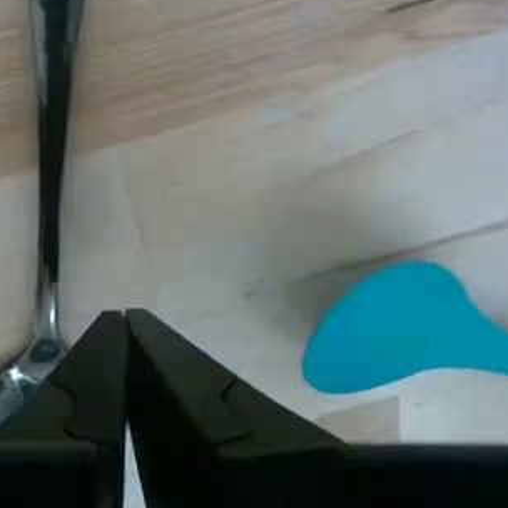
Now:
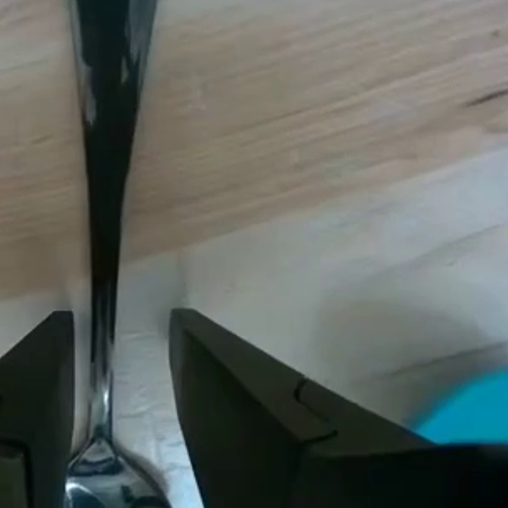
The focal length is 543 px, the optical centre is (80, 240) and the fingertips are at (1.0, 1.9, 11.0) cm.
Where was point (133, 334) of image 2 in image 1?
[77, 228]
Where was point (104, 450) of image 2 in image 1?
[49, 346]
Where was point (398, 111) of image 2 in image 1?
[324, 15]
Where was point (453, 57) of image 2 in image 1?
out of view
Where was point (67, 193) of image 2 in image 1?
[17, 84]
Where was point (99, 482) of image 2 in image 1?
[41, 371]
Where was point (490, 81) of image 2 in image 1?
out of view
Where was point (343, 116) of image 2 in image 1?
[274, 17]
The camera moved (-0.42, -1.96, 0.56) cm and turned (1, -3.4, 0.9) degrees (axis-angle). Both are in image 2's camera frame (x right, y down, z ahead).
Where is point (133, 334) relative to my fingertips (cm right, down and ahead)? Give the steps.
Same point in image 1: (77, 228)
Lens distortion: small
Corrected for the turn = (77, 228) rotated by (-1, 3.4, -0.9) degrees = (109, 237)
Shift in y = 237 − 334 = -97 px
Pixels from centre = 237 − 240 = -3 px
Depth = (focal length × move down − pixels from centre × move ahead) / shift = (543 × (-1.96) − (-3) × 0.56) / (-97) = (-1064.28 − (-1.68)) / (-97) = -1062.6 / (-97) = 11.0 cm
Right of the camera = (x − centre x) × depth / focal length = (133 − 80) × 11.0 / 543 = 1.1 cm
Down from the camera = (y − centre y) × depth / focal length = (334 − 240) × 11.0 / 543 = 1.9 cm
Offset = (right, down, depth) − fingertips = (1.1, 1.9, 11.0) − (1.0, 1.9, 11.0) = (0.1, 0.0, 0.0) cm
Is that point where the fingertips would close? yes
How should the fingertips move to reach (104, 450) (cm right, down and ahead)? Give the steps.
Same point in image 1: (49, 346)
Lens distortion: small
Corrected for the turn = (49, 346) rotated by (-1, 3.4, -0.9) degrees = (83, 356)
Shift in y = 356 − 450 = -94 px
Pixels from centre = 356 − 240 = 116 px
Depth = (focal length × move down − pixels from centre × move ahead) / shift = (543 × (-1.96) − 116 × 0.56) / (-94) = (-1064.28 − 64.96) / (-94) = -1129.24 / (-94) = 12.0 cm
Right of the camera = (x − centre x) × depth / focal length = (104 − 80) × 12.0 / 543 = 0.5 cm
Down from the camera = (y − centre y) × depth / focal length = (450 − 240) × 12.0 / 543 = 4.6 cm
Offset = (right, down, depth) − fingertips = (0.5, 4.6, 12.0) − (1.0, 1.9, 11.0) = (-0.5, 2.7, 1.0) cm
Is that point where the fingertips would close? no
